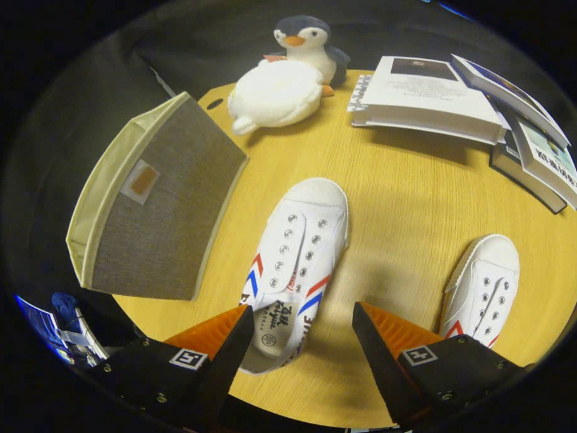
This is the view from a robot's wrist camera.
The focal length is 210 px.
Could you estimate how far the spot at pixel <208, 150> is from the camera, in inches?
Estimated at 9.7 inches.
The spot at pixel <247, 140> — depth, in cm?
The spot at pixel <247, 140> sits about 36.0 centimeters away.
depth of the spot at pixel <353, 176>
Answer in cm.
It's roughly 25.7 centimeters from the lens.
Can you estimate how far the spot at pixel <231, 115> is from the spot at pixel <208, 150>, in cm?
About 14.4 centimeters.
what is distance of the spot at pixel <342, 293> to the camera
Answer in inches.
8.0 inches from the camera.
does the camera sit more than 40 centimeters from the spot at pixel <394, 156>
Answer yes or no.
no
